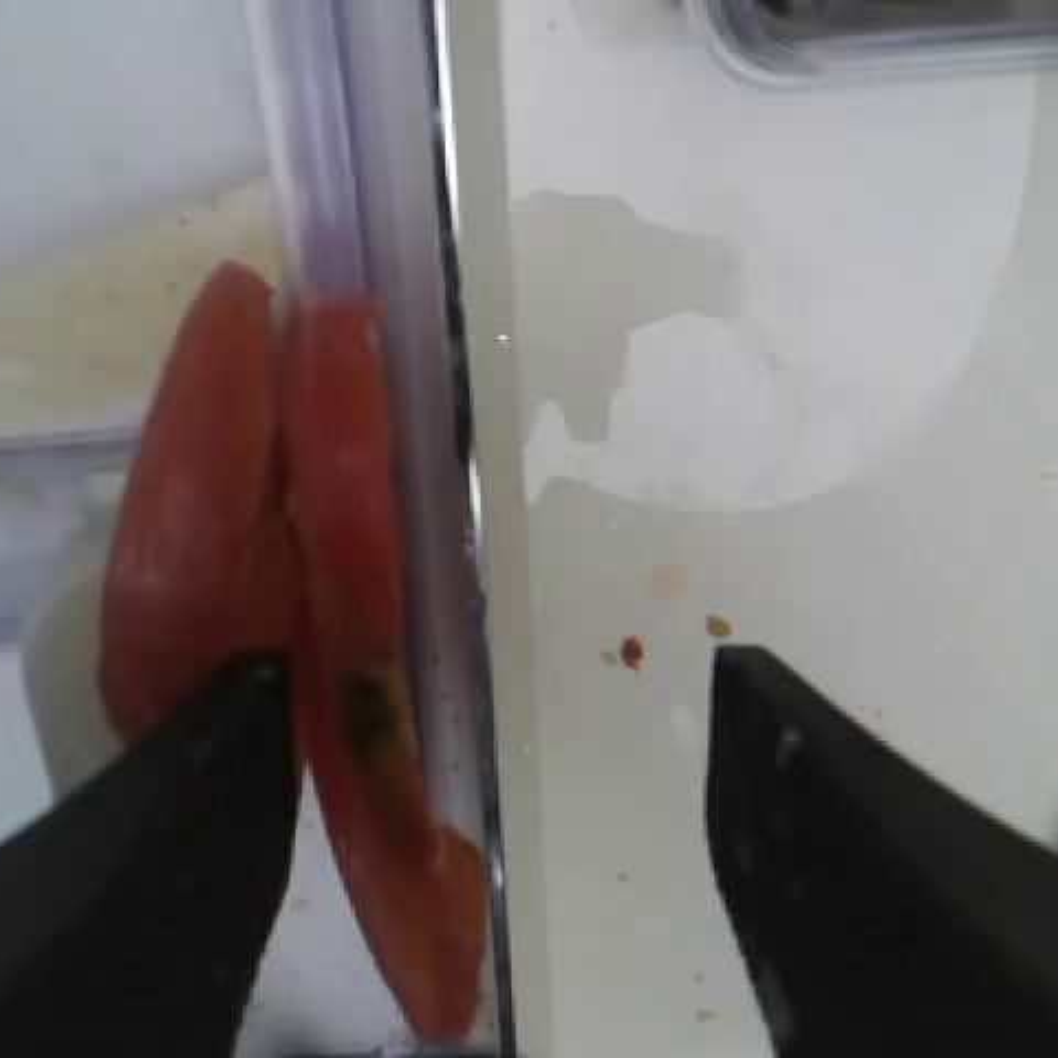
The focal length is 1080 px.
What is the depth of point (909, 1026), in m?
0.069
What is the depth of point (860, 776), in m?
0.087
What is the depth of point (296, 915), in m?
0.206
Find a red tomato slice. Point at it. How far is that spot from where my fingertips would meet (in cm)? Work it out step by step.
Where the fingertips would meet: pixel (505, 726), depth ≈ 12.1 cm
Red tomato slice: pixel (201, 574), depth ≈ 11.6 cm
Forward = object depth - fingertip depth = 11.6 - 12.1 = -0.5 cm
Right of the fingertips ≈ -3.3 cm
Down from the fingertips ≈ -1.8 cm
Total distance = √(forward² + right² + down²) = √((-0.5)² + (-3.3)² + (-1.8)²) = 3.8 cm
